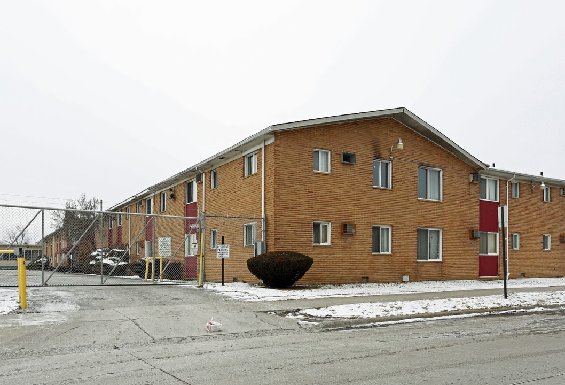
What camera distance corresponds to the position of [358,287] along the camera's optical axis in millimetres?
17859

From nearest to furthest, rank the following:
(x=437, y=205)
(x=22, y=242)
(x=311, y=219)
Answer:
1. (x=22, y=242)
2. (x=311, y=219)
3. (x=437, y=205)

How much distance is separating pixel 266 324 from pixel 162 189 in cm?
2054

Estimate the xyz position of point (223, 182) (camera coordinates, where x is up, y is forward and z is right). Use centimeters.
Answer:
(44, 2158, -251)

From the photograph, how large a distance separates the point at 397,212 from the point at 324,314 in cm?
1048

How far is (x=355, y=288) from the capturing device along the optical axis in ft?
57.1

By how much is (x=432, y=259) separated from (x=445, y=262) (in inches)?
27.1

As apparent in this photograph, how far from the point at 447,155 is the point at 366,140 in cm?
493

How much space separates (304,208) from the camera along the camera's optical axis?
18.2 metres

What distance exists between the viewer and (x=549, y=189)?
27953mm

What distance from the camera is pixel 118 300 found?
1275 centimetres

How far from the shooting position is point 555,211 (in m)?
28.0

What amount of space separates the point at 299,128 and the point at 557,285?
13069 mm

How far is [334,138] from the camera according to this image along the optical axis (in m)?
19.2

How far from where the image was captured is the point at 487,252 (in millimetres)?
24641

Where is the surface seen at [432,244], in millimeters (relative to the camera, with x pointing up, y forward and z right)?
(-2264, 22250, 6580)

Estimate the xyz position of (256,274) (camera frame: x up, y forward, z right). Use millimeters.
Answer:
(-2670, 16500, -861)

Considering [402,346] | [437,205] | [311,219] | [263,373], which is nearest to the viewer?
[263,373]

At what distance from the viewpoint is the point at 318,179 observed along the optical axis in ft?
61.5

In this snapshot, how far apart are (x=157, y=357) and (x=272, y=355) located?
166cm

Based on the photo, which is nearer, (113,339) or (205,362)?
(205,362)

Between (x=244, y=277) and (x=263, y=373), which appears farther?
(x=244, y=277)

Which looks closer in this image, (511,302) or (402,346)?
(402,346)
